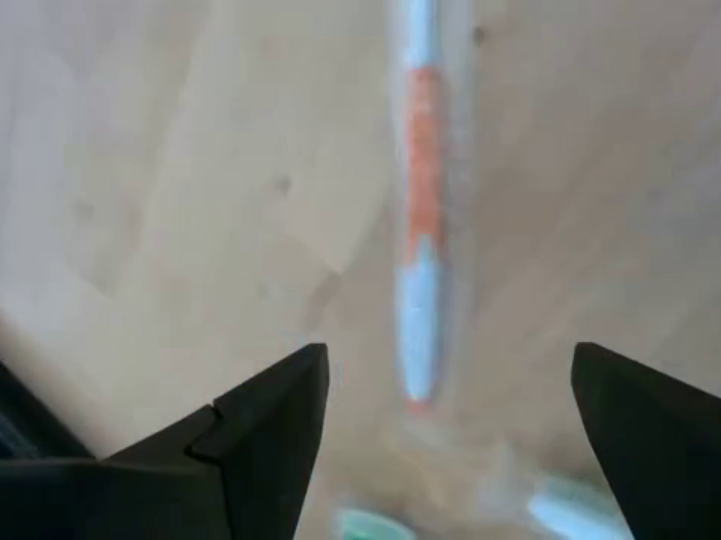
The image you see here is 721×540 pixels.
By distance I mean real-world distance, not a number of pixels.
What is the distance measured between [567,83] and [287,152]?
3.95 inches

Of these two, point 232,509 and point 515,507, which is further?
point 515,507

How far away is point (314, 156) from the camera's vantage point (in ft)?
0.591

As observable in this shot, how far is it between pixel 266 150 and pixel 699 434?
0.544 ft

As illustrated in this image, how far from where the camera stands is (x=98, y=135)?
0.767ft

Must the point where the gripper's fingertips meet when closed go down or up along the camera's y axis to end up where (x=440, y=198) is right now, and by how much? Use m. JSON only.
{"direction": "up", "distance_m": 0.044}

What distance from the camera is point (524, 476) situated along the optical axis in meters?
0.179

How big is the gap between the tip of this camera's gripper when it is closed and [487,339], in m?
0.066

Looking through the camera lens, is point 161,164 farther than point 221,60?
Yes

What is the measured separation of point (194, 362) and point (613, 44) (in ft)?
0.743

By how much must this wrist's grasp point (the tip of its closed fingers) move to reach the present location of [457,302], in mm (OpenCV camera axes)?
(15, -9, 62)

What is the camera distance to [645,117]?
0.125m

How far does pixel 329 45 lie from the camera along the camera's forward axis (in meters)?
0.163

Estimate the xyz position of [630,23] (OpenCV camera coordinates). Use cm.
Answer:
(7.0, -6.4, 12.0)

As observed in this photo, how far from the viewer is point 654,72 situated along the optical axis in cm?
12.0

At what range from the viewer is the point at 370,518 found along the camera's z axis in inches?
8.99

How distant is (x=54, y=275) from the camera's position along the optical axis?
0.290 m

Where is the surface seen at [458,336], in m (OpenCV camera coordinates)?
(0.036, 0.024, 0.174)

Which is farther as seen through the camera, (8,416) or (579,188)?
(8,416)

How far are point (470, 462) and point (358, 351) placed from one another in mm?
63

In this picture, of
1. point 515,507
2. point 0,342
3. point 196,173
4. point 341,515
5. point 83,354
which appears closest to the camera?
point 515,507

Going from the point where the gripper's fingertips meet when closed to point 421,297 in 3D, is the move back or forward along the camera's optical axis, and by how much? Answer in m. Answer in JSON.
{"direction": "forward", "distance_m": 0.069}

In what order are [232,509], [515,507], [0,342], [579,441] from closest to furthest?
[232,509]
[579,441]
[515,507]
[0,342]

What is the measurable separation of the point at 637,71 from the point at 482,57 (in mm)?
42

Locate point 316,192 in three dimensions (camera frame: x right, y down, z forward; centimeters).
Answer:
(-1.6, -2.9, 18.5)

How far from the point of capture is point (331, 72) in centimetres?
16.6

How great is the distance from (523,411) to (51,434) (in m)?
0.300
